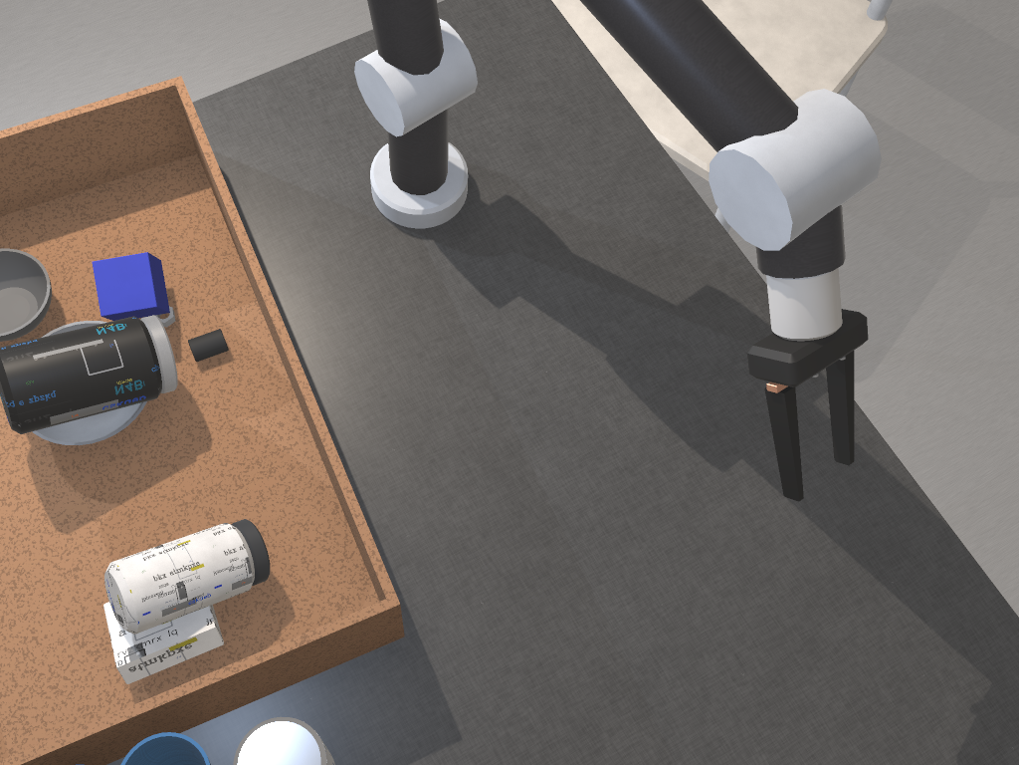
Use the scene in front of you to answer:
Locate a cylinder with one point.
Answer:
[208, 345]

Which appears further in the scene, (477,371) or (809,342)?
(477,371)

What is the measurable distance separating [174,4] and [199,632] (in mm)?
1629

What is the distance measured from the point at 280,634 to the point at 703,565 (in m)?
0.407

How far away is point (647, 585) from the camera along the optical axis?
1120mm

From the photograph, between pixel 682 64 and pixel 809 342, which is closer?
pixel 682 64

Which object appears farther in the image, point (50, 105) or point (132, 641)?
point (50, 105)

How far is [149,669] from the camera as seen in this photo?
40.28 inches

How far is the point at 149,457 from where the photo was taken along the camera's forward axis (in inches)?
45.10

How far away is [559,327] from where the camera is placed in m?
1.234

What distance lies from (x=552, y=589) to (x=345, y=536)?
0.205 metres

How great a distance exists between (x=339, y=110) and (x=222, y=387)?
1.206 feet

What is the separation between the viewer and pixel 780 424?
0.878m

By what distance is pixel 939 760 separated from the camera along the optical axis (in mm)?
1064

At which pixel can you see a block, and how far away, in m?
[130,287], 1.147 m

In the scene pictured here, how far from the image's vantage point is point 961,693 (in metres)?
1.091

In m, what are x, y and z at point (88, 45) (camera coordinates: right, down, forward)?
(-0.805, -0.644, 2.230)

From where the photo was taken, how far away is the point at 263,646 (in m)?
1.073

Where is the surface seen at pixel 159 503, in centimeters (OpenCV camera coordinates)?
(-33.8, 11.7, 112.6)
